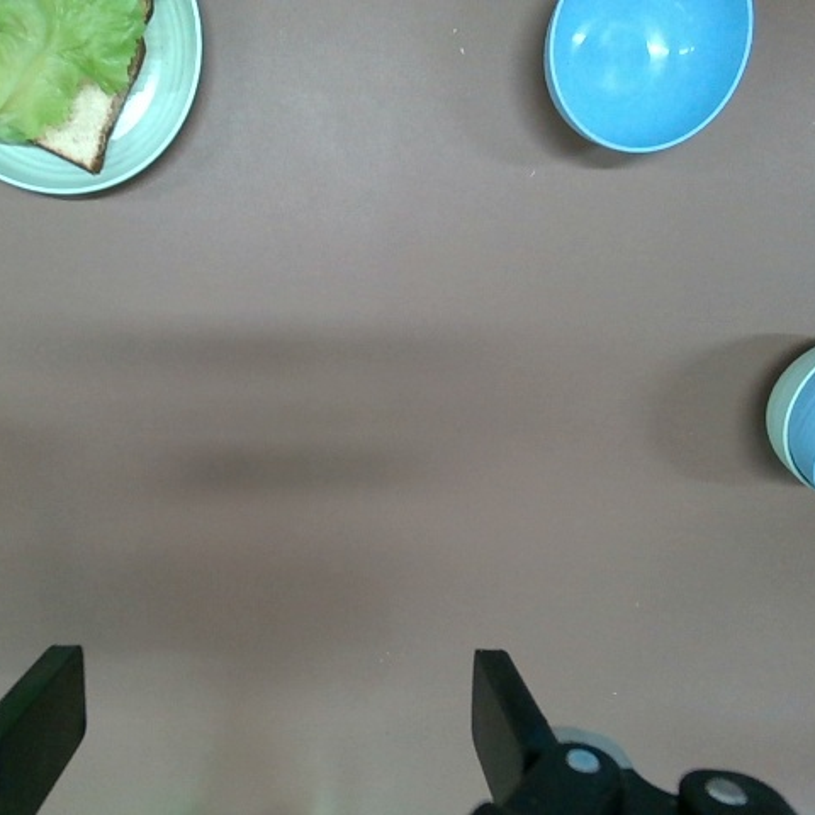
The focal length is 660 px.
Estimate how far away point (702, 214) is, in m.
0.506
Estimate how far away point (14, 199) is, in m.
0.480
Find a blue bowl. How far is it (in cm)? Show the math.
Pixel: (640, 72)
Edges: (545, 76), (741, 76)
Size in pixels = 741 - 545 = 196 px
Actual size ≈ 13.0 cm
Distance from the camera = focal length * actual size / size in pixels = 660 * 13.0 / 196 = 43.8 cm
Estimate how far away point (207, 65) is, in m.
0.460
